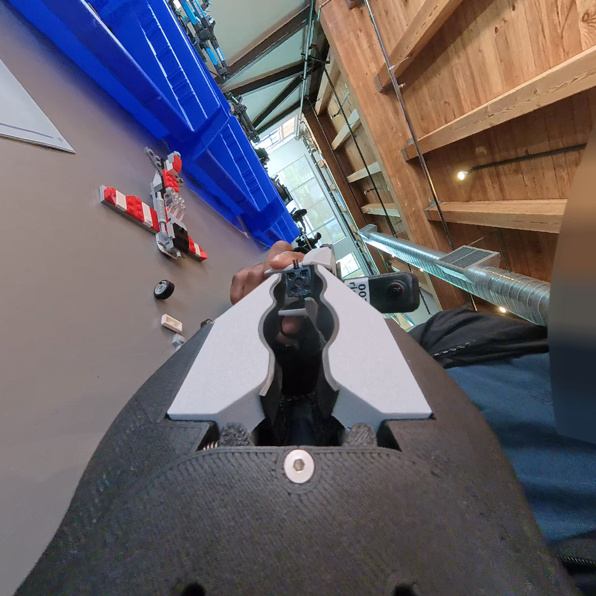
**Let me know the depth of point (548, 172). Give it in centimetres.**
267 centimeters.

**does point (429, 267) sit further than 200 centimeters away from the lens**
Yes.

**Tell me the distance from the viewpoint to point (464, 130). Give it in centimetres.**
300 centimeters.

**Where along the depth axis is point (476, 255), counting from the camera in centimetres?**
338 centimeters.

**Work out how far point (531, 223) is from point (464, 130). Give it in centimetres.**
135 centimeters.

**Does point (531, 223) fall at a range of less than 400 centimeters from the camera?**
Yes.

